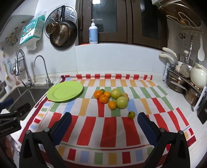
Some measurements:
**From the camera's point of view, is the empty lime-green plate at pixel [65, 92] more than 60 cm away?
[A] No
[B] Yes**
A

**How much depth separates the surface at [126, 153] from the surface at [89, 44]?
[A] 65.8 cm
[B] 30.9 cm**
B

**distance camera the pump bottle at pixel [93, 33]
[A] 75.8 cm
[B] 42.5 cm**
B

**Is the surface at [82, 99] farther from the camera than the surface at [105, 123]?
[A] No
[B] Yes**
B

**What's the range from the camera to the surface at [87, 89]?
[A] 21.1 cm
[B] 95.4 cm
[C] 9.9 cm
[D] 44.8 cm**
D

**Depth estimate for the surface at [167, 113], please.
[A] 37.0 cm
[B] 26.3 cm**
B

